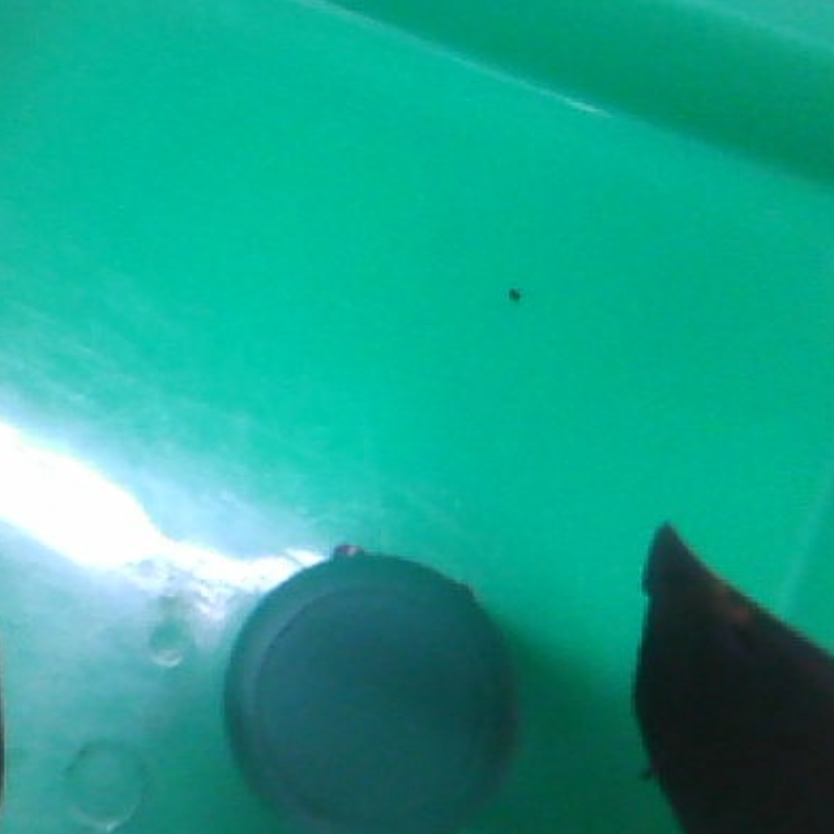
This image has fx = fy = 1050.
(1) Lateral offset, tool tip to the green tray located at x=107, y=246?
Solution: Left by 4.5 centimeters
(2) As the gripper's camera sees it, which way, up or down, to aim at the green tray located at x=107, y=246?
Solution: Up
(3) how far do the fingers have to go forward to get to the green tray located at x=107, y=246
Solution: 13.5 centimeters
